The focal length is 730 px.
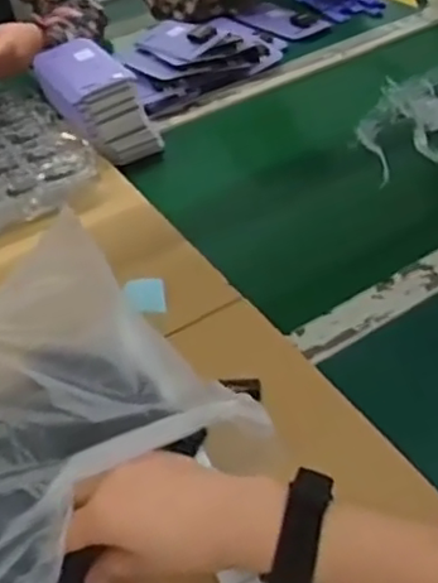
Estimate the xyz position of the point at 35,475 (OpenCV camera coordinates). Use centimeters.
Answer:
(-11.7, 11.4, 49.3)

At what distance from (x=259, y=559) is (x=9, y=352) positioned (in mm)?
224

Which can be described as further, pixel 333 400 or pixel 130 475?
pixel 333 400

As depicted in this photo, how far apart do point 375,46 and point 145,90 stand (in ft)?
1.184

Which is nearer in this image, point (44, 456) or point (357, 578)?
point (357, 578)

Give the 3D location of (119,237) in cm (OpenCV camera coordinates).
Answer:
(-10.9, -6.0, 80.4)

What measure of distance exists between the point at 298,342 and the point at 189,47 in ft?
1.832

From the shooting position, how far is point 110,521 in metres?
0.459

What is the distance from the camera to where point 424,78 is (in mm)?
914

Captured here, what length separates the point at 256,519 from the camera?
446 mm

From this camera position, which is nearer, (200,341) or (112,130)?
(200,341)

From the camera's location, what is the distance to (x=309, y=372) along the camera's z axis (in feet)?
2.074

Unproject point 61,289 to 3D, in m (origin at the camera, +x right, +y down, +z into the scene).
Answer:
(-0.127, -0.003, 0.597)

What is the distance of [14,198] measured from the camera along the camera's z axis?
807mm

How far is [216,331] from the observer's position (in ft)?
2.325

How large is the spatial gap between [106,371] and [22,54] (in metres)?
0.629

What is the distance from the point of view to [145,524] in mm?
457

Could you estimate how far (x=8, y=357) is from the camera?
53.6cm

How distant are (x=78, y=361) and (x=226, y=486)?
15.1 cm

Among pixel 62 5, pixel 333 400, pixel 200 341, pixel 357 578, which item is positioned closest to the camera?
pixel 357 578

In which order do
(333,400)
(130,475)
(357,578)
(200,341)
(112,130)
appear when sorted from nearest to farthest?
(357,578) < (130,475) < (333,400) < (200,341) < (112,130)

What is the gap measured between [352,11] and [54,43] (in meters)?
0.531

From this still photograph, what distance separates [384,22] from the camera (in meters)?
1.216
